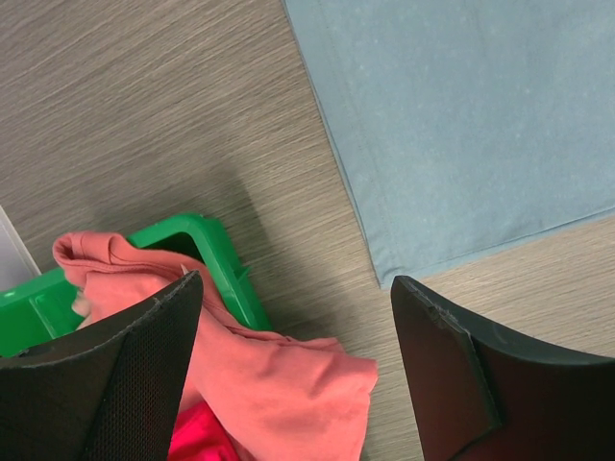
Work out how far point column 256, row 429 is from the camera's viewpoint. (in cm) About 25.1 centimeters
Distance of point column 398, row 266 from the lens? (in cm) About 29.9 centimeters
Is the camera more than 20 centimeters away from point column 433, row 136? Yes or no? Yes
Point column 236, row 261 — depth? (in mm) About 314 millimeters
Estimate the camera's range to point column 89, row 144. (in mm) About 315 millimeters
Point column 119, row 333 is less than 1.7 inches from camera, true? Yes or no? No
